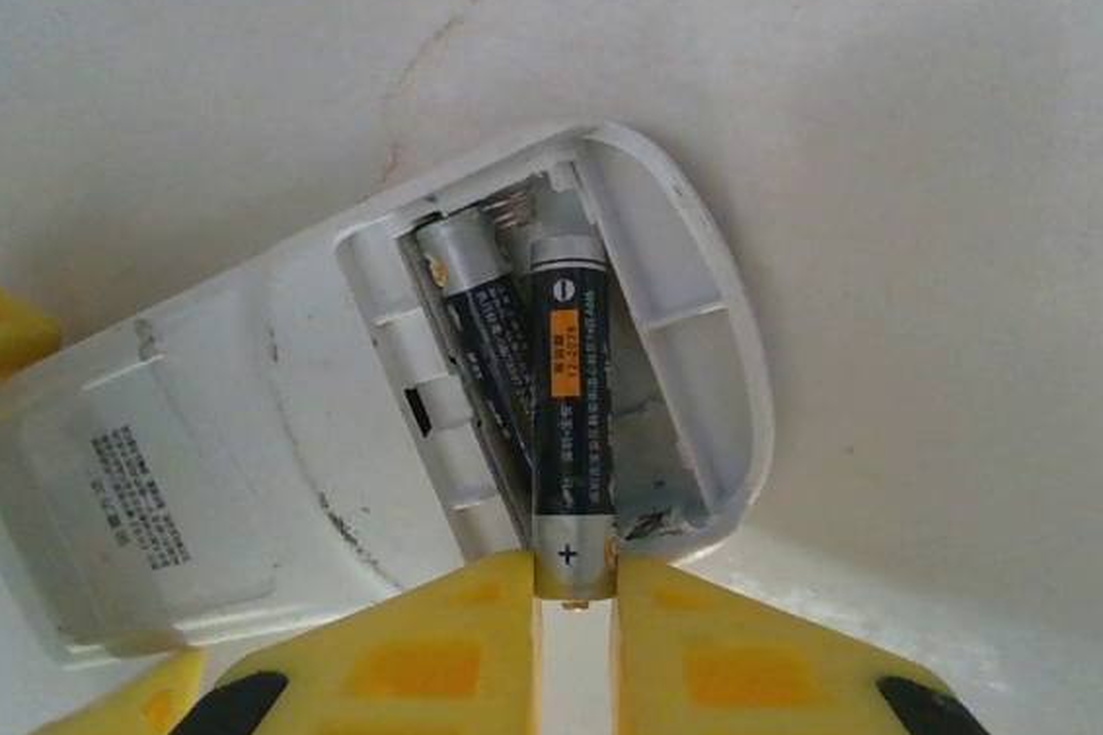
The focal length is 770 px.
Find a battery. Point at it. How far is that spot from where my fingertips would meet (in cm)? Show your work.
Where the fingertips would meet: pixel (580, 591), depth ≈ 9.4 cm
Battery: pixel (575, 507), depth ≈ 8.9 cm
Ahead = object depth - fingertip depth = 8.9 - 9.4 = -0.5 cm
Right of the fingertips ≈ -0.1 cm
Down from the fingertips ≈ -1.2 cm
Distance = √(ahead² + right² + down²) = √((-0.5)² + (-0.1)² + (-1.2)²) = 1.3 cm
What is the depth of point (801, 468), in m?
0.097
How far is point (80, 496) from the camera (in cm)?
12.5
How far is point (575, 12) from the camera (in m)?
0.095
